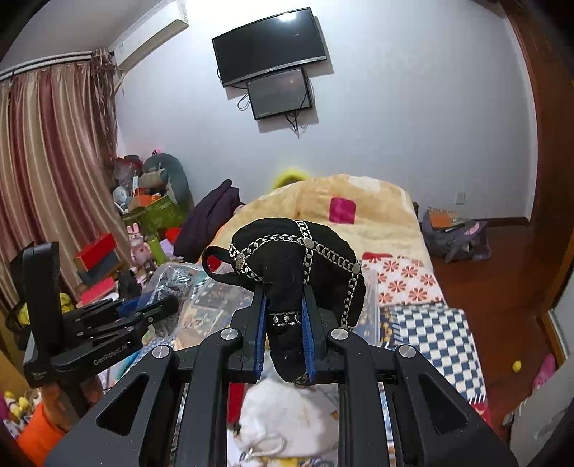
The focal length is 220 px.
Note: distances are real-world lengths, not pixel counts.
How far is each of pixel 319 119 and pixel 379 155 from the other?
0.446 meters

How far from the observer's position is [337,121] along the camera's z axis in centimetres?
123.3

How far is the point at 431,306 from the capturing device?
325 millimetres

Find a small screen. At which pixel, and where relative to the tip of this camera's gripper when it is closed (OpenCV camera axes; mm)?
(278, 93), offset (-12, -928, 1036)

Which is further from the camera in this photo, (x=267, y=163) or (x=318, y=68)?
(x=267, y=163)

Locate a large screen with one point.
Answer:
(269, 45)

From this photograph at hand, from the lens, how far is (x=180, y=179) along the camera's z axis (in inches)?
64.18

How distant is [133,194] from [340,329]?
1.917m

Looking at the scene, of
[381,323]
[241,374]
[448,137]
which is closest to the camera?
[241,374]

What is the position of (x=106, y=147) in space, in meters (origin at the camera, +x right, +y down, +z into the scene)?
(-1.646, -0.857, 1.479)

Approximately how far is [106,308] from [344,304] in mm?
229

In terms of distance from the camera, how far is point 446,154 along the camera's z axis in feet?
3.628

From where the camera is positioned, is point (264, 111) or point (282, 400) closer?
point (282, 400)

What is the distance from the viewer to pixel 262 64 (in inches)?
42.40

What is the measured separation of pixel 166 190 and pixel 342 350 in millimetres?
1858

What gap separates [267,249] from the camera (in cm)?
12.4

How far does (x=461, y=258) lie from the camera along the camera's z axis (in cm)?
100.1

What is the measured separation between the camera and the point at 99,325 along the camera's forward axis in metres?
0.155

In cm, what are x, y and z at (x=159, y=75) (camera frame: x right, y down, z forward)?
(-101.6, -137.3, 128.2)
